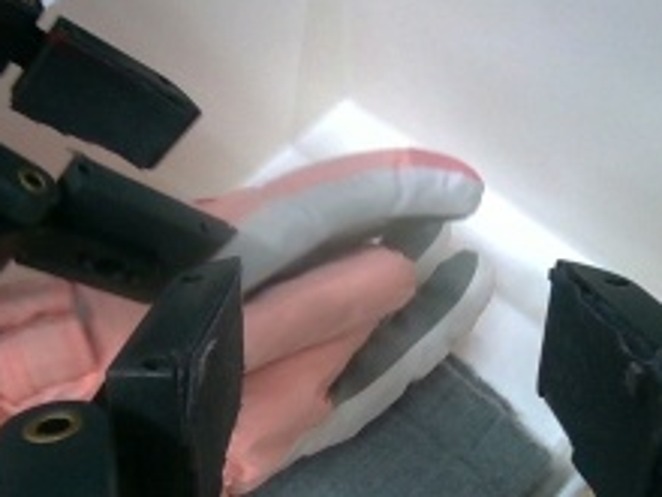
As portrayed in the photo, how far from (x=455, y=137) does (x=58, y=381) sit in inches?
8.87

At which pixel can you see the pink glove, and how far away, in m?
(326,329), 0.195 m

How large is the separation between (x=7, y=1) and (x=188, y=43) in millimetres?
129

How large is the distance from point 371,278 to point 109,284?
8.8 cm

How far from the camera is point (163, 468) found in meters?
0.07

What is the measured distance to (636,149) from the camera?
0.25 m

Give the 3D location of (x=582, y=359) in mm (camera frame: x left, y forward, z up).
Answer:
(-36, 92, -16)

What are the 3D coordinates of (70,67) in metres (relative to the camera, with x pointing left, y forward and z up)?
(0.060, 0.153, 0.042)

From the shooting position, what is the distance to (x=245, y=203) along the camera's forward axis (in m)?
0.19

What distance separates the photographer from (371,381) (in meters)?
0.22

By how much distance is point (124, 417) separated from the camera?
6.9 centimetres

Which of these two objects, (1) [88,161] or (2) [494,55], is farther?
(2) [494,55]

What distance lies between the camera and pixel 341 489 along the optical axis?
0.25m

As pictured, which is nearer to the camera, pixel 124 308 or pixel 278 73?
pixel 124 308

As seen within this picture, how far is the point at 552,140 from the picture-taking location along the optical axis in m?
0.28

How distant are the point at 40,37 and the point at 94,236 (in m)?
0.06

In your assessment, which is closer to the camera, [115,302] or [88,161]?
[88,161]

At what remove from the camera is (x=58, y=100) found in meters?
0.16
